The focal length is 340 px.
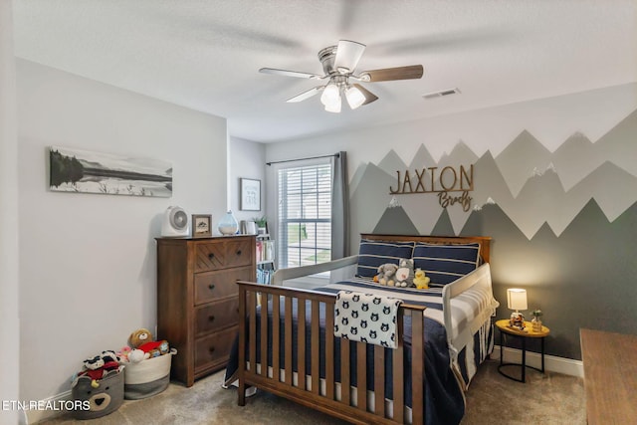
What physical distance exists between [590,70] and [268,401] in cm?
325

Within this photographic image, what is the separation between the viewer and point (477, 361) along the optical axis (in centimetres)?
253

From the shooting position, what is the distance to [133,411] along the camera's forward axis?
90.5 inches

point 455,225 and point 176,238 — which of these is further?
point 455,225

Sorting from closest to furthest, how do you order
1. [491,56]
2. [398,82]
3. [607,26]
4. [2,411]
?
[2,411]
[607,26]
[491,56]
[398,82]

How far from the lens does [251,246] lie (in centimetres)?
322

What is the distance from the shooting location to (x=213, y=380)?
2744mm

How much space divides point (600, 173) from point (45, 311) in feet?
13.9

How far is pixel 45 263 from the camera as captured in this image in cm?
227

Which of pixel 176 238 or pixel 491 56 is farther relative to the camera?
pixel 176 238

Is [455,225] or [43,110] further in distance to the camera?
[455,225]

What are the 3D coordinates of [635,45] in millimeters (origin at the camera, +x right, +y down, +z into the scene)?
(1910, -1007, 2045)

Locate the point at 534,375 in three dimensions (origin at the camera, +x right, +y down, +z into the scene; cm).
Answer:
(178, 134, 279)

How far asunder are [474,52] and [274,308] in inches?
81.3

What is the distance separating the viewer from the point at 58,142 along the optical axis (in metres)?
2.35

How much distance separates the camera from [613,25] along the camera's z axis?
1821 mm

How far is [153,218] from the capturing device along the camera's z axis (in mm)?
2912

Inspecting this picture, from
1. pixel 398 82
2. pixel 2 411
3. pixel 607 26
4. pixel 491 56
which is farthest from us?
pixel 398 82

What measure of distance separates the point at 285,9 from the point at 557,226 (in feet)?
9.05

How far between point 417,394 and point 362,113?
2584 millimetres

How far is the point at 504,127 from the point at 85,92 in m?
3.48

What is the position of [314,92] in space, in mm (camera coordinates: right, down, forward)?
(-28, -761, 2145)

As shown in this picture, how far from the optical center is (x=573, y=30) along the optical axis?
6.14ft
